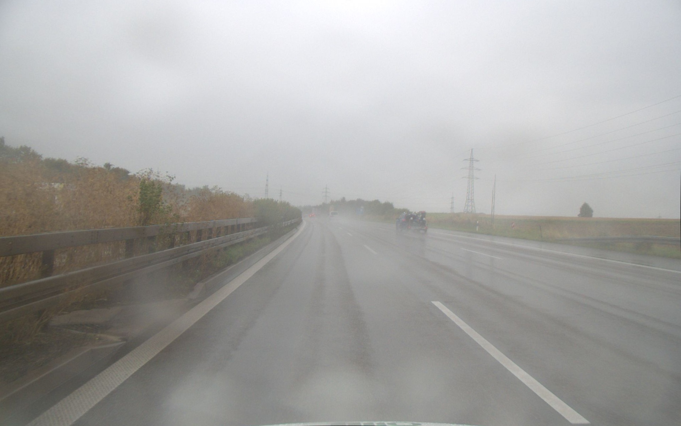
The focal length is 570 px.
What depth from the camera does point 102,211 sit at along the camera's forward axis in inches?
374

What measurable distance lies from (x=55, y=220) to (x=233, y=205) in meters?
16.2

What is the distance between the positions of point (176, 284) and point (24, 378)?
6.10 m

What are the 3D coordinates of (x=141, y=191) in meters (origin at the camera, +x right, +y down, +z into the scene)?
(-3.62, -0.29, 10.12)

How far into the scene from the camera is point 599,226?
30472mm

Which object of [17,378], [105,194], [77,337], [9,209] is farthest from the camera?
[105,194]

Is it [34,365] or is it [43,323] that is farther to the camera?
[43,323]

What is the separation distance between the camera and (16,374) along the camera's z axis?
4.84 m

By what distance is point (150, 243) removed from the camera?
9.95 metres

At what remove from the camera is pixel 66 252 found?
726cm

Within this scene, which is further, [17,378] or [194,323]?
[194,323]

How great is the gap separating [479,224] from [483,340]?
4743cm

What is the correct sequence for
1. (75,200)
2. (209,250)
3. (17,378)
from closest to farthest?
(17,378)
(75,200)
(209,250)

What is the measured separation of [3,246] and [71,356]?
1201 mm

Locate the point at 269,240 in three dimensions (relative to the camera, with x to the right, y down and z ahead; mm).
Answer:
(-3494, 1323, 26127)

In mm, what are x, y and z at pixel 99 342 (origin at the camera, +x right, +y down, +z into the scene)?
(-2766, 1421, 6436)

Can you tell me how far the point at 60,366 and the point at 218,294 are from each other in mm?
5475

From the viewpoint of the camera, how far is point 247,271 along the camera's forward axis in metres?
14.8

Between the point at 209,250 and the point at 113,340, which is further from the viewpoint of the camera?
the point at 209,250

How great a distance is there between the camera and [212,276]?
41.1 ft

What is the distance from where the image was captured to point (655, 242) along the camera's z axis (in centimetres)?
2558

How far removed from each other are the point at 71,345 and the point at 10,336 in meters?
0.79

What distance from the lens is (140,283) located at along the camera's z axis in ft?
32.4
